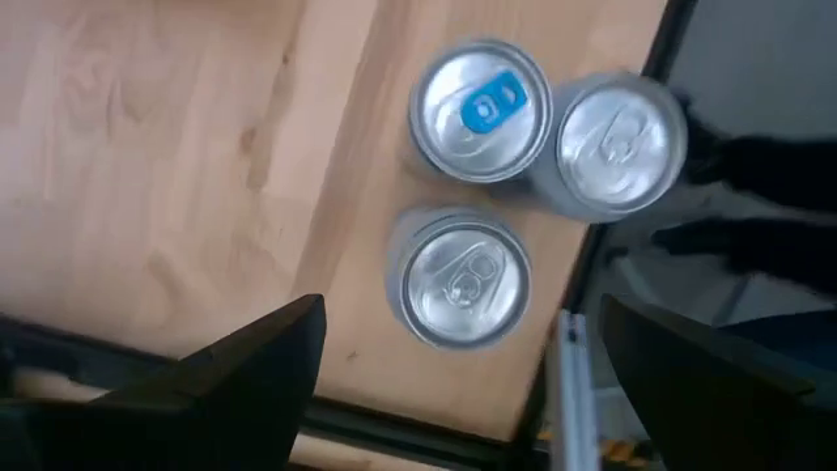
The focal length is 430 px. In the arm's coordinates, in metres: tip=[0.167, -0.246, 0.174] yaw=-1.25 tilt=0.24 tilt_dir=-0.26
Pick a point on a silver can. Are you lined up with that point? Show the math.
Silver can: at (466, 278)
Spot straight below the gripper: (430, 268)
Gap right in the image ≈ 0.013 m
Gap up in the image ≈ -0.004 m
Image right, in the arm's axes = (cos(yaw), sin(yaw)) = (cos(-1.25), sin(-1.25)) = (0.315, -0.949)
Image up, in the arm's axes = (-sin(yaw), cos(yaw)) = (0.949, 0.315)
Move = gap right * image right + gap up * image up = 0.013 * (0.315, -0.949) + (-0.004) * (0.949, 0.315) = (0.000, -0.014) m
Target = tip + move = (0.167, -0.246) + (0.000, -0.014) = (0.167, -0.260) m
Length of the move = sqrt(0.000^2 + (-0.014)^2) = 0.014 m
Lined up (within 0.02 m)? 0.014 < 0.02, so yes
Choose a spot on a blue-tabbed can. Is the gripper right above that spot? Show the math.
Blue-tabbed can: at (480, 107)
Spot straight below the gripper: (430, 268)
Gap right in the image ≈ 0.016 m
Gap up in the image ≈ 0.059 m
Image right, in the arm's axes = (cos(yaw), sin(yaw)) = (cos(-1.25), sin(-1.25)) = (0.315, -0.949)
Image up, in the arm's axes = (-sin(yaw), cos(yaw)) = (0.949, 0.315)
Move = gap right * image right + gap up * image up = 0.016 * (0.315, -0.949) + 0.059 * (0.949, 0.315) = (0.061, 0.003) m
Target = tip + move = (0.167, -0.246) + (0.061, 0.003) = (0.228, -0.243) m
Length of the move = sqrt(0.061^2 + 0.003^2) = 0.061 m
Lined up (within 0.02 m)? 0.061 >= 0.02, so no
